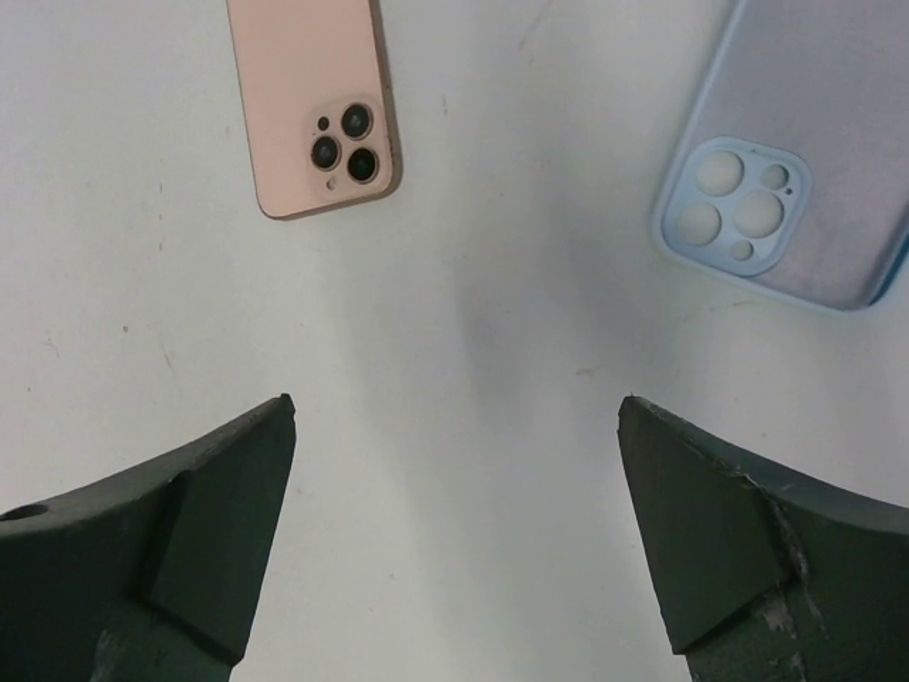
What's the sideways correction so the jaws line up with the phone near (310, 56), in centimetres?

6.5 cm to the left, more or less.

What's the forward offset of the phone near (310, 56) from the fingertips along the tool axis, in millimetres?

169 mm ahead.

